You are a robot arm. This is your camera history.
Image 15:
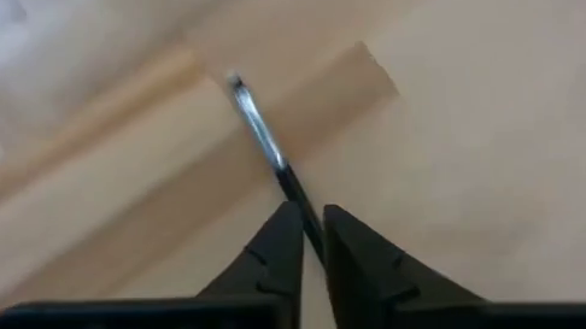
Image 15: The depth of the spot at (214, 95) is fourteen centimetres.
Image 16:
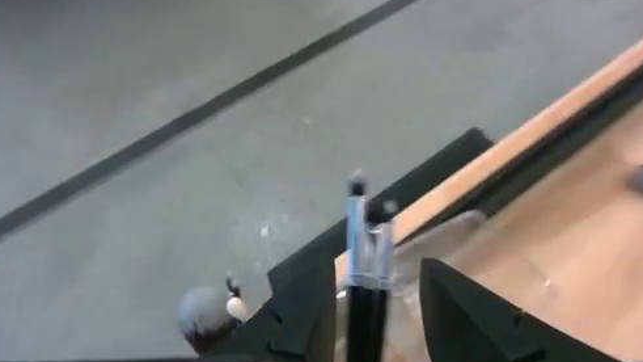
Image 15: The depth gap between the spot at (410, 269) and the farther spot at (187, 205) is seven centimetres.
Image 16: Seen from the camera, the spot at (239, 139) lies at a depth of one hundred forty-six centimetres.
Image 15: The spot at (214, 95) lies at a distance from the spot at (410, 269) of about ten centimetres.
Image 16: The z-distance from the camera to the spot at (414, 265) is twenty-six centimetres.
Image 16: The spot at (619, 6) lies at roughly one hundred fifty-eight centimetres from the camera.
